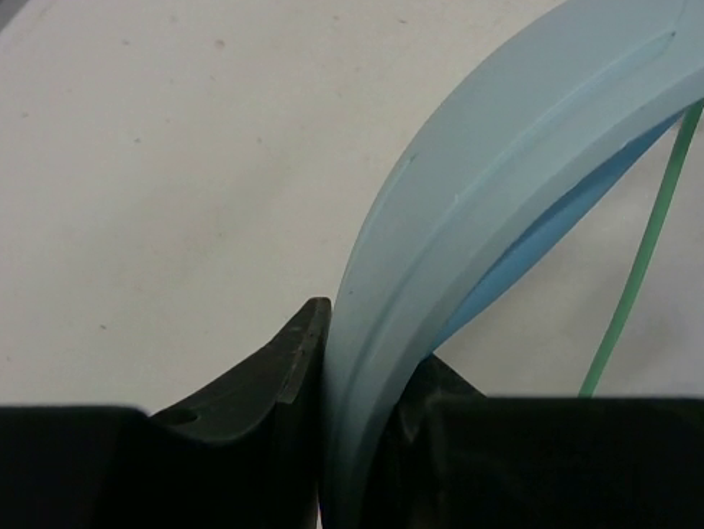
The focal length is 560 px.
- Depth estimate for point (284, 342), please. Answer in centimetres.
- About 11.1 cm.
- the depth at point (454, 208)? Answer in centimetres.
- About 7.7 cm.
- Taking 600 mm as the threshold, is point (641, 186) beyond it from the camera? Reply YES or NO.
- NO.
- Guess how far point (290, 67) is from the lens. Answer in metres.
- About 0.408 m.
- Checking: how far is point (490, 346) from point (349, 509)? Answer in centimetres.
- About 28.9 cm.
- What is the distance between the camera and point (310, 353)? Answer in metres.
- About 0.106 m.
